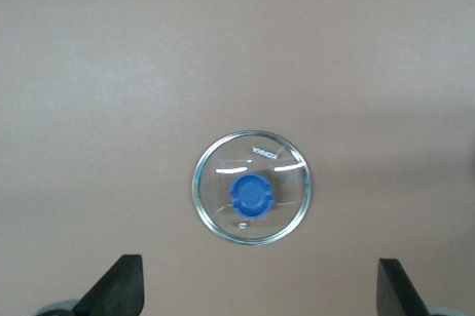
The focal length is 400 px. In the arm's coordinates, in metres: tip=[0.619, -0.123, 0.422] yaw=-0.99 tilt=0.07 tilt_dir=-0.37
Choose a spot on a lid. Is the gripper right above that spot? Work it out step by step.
Lid: at (251, 188)
Spot straight below the gripper: (262, 160)
Offset right in the picture ≈ -0.015 m
Offset up in the picture ≈ -0.032 m
Picture right, in the arm's axes = (cos(yaw), sin(yaw)) = (cos(-0.99), sin(-0.99)) = (0.549, -0.836)
Picture up, in the arm's axes = (-sin(yaw), cos(yaw)) = (0.836, 0.549)
Move = offset right × picture right + offset up × picture up = -0.015 × (0.549, -0.836) + (-0.032) × (0.836, 0.549) = (-0.035, -0.005) m
Target = tip + move = (0.619, -0.123) + (-0.035, -0.005) = (0.584, -0.128) m
Distance to move = √((-0.035)² + (-0.005)²) = 0.035 m
Lined up (within 0.02 m)? 0.035 ≥ 0.02, so no
